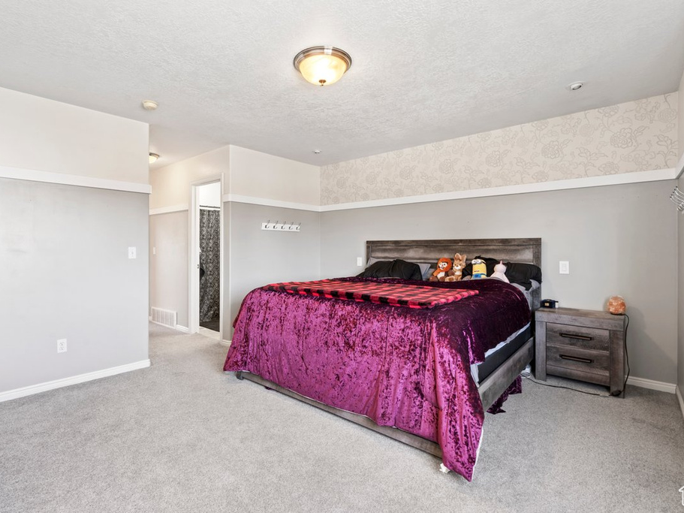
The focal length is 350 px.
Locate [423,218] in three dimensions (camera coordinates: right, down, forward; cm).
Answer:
(99, -46, 434)

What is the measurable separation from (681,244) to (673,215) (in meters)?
0.35

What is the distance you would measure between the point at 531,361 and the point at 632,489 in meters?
1.57

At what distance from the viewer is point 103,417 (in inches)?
95.3

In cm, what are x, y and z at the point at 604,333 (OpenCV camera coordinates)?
(207, 61, 290)

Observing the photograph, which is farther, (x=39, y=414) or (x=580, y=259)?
(x=580, y=259)

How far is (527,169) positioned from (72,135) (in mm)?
4271

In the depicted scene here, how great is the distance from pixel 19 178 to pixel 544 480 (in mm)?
4125

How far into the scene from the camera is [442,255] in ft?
13.5

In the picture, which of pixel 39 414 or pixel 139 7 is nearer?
pixel 139 7

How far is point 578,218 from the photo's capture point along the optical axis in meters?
3.35

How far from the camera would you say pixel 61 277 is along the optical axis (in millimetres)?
2975

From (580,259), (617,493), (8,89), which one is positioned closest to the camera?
(617,493)

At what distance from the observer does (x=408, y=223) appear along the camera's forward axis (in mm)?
4480

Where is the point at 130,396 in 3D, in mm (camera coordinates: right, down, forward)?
(-1698, 1124, 2768)

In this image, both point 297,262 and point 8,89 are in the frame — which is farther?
point 297,262

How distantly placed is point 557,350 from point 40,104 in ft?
15.8

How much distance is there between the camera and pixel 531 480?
5.96 feet

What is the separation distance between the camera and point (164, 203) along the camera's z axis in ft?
17.3

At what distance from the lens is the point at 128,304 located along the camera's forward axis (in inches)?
134

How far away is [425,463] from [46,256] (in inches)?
130

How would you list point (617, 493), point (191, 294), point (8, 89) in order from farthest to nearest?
point (191, 294) > point (8, 89) > point (617, 493)

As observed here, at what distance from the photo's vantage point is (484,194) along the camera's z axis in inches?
152
